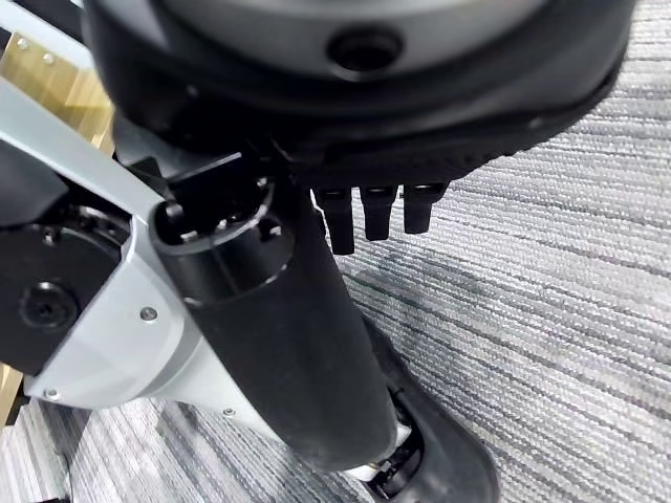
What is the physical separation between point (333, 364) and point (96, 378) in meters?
0.07

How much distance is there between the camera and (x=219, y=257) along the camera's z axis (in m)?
0.06

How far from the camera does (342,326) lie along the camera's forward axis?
8.7 centimetres

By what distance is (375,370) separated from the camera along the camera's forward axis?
0.342 ft

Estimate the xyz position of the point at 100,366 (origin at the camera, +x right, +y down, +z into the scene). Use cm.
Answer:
(-6.9, 3.1, 9.4)

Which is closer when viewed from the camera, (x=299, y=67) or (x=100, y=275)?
(x=299, y=67)

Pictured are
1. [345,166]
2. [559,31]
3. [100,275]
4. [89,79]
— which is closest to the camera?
[559,31]

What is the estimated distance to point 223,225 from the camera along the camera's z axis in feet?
0.21

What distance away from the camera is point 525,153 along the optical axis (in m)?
0.21

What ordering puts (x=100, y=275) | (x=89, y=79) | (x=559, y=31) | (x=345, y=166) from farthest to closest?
(x=89, y=79), (x=100, y=275), (x=345, y=166), (x=559, y=31)

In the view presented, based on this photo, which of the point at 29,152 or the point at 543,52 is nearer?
the point at 543,52

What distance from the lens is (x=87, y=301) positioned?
8.8 cm

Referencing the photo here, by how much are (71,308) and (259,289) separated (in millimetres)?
59

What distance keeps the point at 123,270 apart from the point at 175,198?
34 mm

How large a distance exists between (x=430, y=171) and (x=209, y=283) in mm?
52

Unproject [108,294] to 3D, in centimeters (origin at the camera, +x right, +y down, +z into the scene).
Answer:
(-6.2, 1.0, 8.7)

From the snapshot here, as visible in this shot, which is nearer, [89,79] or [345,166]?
[345,166]

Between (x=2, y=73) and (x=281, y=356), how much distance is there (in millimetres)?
609

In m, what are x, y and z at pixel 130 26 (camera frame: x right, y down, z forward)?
(-0.028, -0.031, 0.043)

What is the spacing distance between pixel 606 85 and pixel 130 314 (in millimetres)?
119

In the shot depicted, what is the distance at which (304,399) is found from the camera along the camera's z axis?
9.0cm

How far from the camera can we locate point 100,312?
3.47 inches

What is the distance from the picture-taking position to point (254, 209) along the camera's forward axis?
0.07 metres
